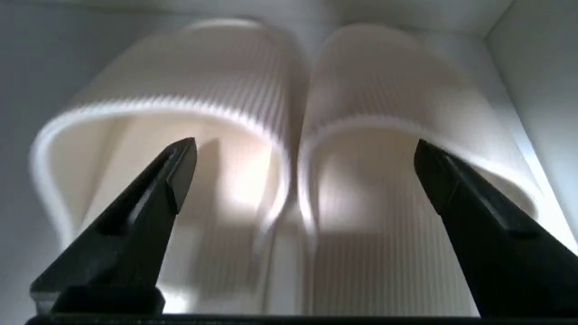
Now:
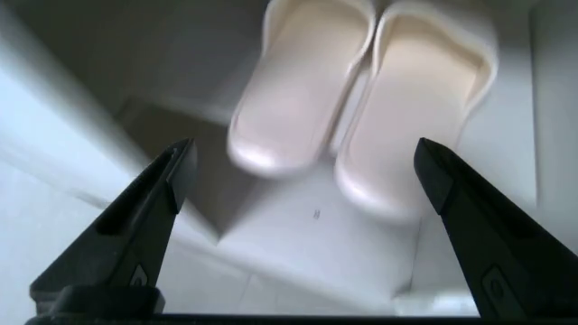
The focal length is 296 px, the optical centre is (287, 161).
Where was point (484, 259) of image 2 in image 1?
on the gripper
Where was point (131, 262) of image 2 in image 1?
on the gripper
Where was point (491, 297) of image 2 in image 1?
on the gripper
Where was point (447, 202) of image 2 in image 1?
on the gripper
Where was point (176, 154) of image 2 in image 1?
on the gripper
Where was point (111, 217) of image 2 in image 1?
on the gripper
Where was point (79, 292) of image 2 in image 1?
on the gripper
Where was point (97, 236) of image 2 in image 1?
on the gripper
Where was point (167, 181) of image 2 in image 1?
on the gripper
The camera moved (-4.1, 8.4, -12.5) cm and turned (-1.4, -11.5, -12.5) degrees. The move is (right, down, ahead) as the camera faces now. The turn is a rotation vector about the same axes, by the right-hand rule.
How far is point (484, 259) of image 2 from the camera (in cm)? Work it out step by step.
Match in image 1: it moves with the camera, so can't triangulate
Estimated depth ≈ 8.1 cm
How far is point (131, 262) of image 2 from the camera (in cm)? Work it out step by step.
Match in image 1: it moves with the camera, so can't triangulate
Estimated depth ≈ 7.2 cm
